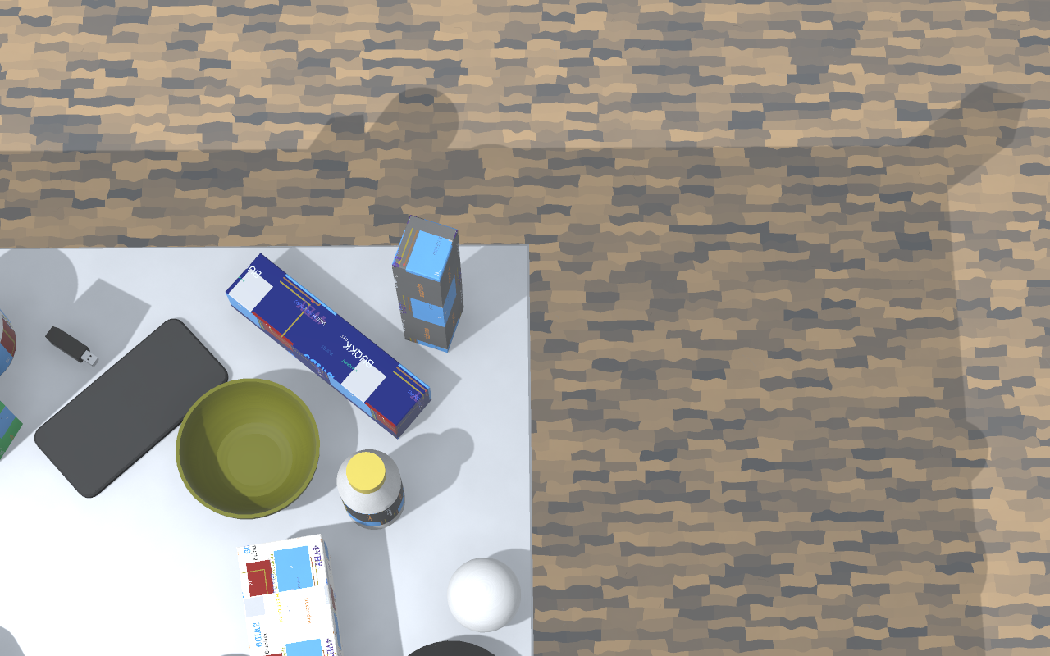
Say how far the phone @ (130, 407) is from the ball @ (484, 594). No need to be exact.
Answer: 1 ft
Determine whether the phone @ (130, 407) is wider than 0.4 ft.
Answer: no
